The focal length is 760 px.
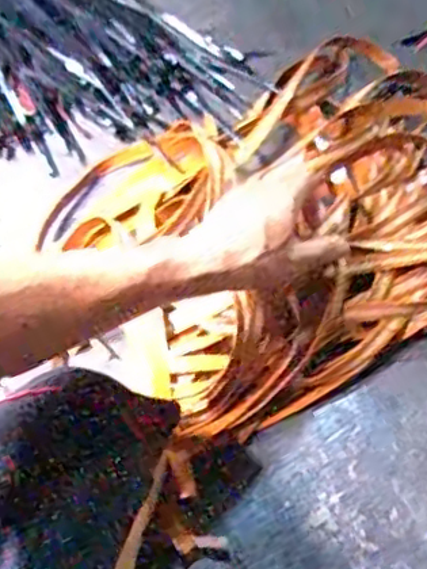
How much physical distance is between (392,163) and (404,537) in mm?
352

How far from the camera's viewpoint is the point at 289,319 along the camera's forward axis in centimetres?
63.3

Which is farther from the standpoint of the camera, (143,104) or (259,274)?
(143,104)

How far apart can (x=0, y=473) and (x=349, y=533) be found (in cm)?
25.8

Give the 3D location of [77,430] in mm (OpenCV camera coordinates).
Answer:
(-92, 101, 526)

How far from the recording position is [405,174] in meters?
0.717

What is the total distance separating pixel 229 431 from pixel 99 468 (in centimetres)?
12.3

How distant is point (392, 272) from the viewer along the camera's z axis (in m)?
0.654

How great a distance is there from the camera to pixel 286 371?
0.620 meters

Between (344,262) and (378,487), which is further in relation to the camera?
(344,262)

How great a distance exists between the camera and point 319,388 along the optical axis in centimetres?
62.2

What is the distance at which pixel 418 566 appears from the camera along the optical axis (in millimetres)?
543

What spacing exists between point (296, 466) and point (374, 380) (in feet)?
0.335

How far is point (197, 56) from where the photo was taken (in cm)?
84.6

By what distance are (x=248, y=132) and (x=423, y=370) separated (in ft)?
0.998

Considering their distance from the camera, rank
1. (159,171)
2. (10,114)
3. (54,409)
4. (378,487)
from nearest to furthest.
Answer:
1. (54,409)
2. (378,487)
3. (159,171)
4. (10,114)

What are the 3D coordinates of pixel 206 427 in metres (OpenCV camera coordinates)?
(-0.005, 0.117, 0.613)

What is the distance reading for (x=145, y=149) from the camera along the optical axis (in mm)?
768

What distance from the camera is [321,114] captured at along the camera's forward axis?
0.779 m

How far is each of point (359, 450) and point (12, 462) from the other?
26.7cm

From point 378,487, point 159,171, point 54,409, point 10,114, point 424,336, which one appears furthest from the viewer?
point 10,114

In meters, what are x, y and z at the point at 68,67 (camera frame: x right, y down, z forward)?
(-0.146, -0.222, 0.827)

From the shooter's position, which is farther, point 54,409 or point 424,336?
point 424,336
